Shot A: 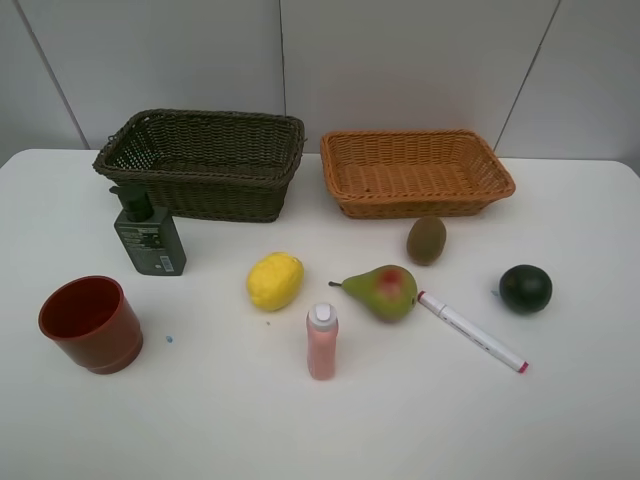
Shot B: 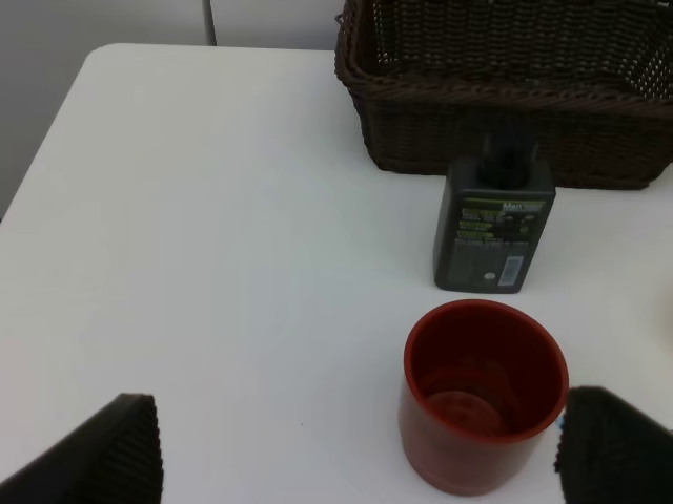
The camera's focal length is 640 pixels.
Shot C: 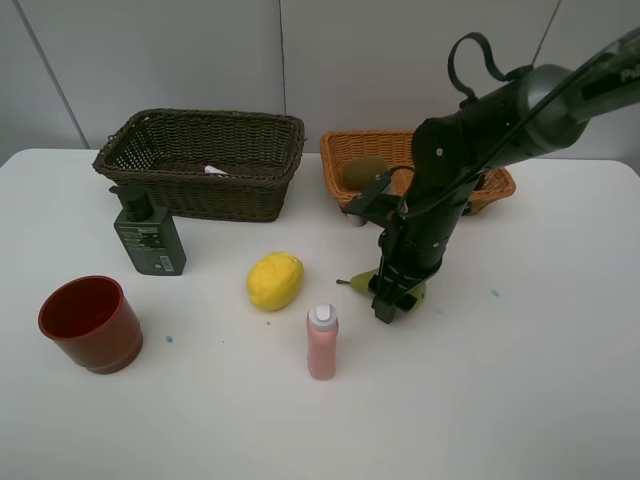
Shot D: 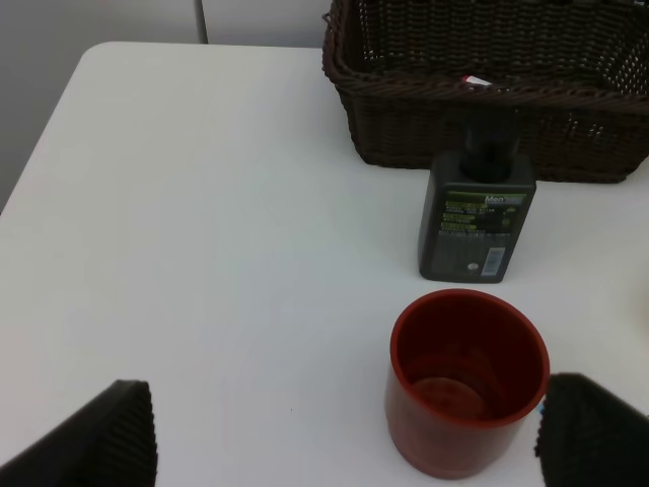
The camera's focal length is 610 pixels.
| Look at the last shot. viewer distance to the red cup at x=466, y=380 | 39.0 cm. |
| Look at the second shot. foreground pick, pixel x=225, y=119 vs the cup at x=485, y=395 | The cup at x=485, y=395. |
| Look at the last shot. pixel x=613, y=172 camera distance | 51.0 cm. |
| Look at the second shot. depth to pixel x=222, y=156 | 54.6 cm. |
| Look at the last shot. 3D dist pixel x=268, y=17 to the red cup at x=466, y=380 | 45.3 cm. |
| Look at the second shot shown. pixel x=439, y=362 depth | 37.8 cm. |
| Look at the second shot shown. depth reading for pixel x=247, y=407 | 39.6 cm. |
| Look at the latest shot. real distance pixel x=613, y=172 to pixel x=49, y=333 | 44.8 cm. |
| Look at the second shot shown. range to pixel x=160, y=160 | 54.1 cm. |
